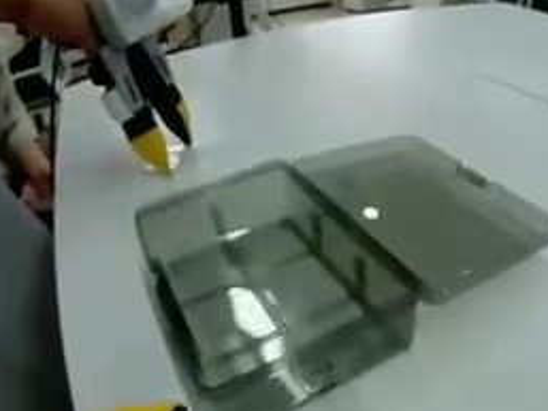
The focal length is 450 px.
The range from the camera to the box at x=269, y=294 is 28.0 cm.
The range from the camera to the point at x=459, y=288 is 21.4 cm.
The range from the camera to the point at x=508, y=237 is 25.6 cm.
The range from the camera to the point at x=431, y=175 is 32.6 cm.
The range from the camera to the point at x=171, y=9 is 35.6 cm.
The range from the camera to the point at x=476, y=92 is 52.3 cm.
